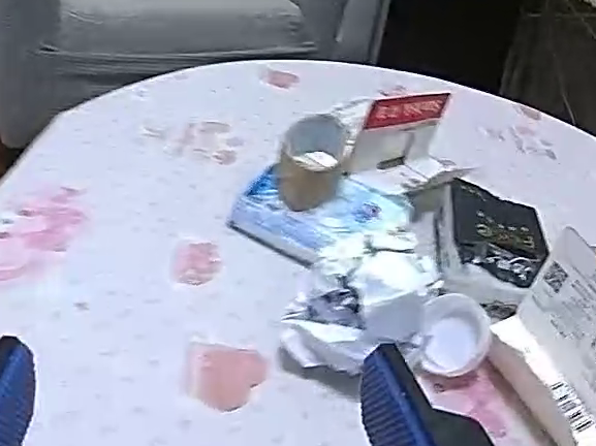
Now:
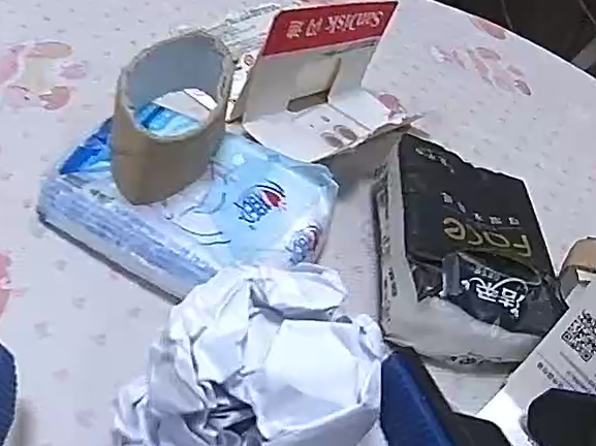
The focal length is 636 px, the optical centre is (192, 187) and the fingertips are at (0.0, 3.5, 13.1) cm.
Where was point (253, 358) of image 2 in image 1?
[360, 269]
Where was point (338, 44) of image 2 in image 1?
[410, 123]
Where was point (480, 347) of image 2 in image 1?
[500, 296]
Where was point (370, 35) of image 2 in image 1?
[432, 118]
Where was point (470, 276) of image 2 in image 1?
[493, 255]
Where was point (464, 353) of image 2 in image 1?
[491, 301]
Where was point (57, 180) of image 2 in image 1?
[243, 200]
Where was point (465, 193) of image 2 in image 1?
[493, 212]
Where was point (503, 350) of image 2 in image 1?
[514, 298]
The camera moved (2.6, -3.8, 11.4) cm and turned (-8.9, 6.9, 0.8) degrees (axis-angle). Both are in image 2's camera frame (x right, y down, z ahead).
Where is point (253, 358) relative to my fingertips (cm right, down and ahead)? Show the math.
Match in image 1: (360, 269)
Lens distortion: small
Corrected for the turn = (360, 269) rotated by (8.9, -6.9, -0.8) degrees = (280, 167)
Disparity in y = 167 − 358 = -191 px
Pixels from centre = 167 − 187 = -20 px
Depth = (focal length × move down − pixels from centre × move ahead) / disparity = (636 × (-3.8) − (-20) × 11.4) / (-191) = (-2416.8 − (-228)) / (-191) = -2188.8 / (-191) = 11.5 cm
Right of the camera = (x − centre x) × depth / focal length = (253 − 192) × 11.5 / 636 = 1.1 cm
Down from the camera = (y − centre y) × depth / focal length = (358 − 187) × 11.5 / 636 = 3.1 cm
From the fingertips = (right, down, depth) − fingertips = (1.1, 3.1, 11.5) − (0.0, 3.5, 13.1) = (1.1, -0.4, -1.6) cm
Between the fingers? yes
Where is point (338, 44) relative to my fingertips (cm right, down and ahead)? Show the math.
Match in image 1: (410, 123)
Lens distortion: small
Corrected for the turn = (410, 123) rotated by (8.9, -6.9, -0.8) degrees = (331, 22)
Disparity in y = 22 − 44 = -22 px
Pixels from centre = 22 − 187 = -165 px
Depth = (focal length × move down − pixels from centre × move ahead) / disparity = (636 × (-3.8) − (-165) × 11.4) / (-22) = (-2416.8 − (-1881)) / (-22) = -535.8 / (-22) = 24.4 cm
Right of the camera ≈ 5.8 cm
Down from the camera ≈ -5.7 cm
From the fingertips = (right, down, depth) − fingertips = (5.8, -5.7, 24.4) − (0.0, 3.5, 13.1) = (5.8, -9.2, 11.3) cm
Between the fingers? no
